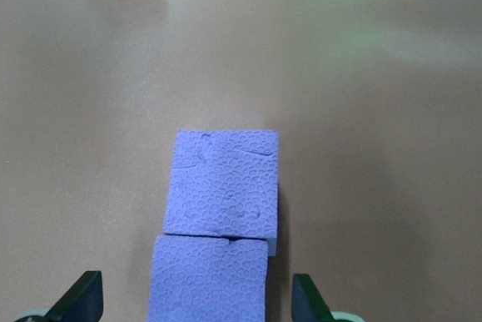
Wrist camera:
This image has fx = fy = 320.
**Question:** What distance is the purple block at (207, 298) from the robot's fingertips (m)? Answer in JSON.
**Answer:** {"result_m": 0.014}

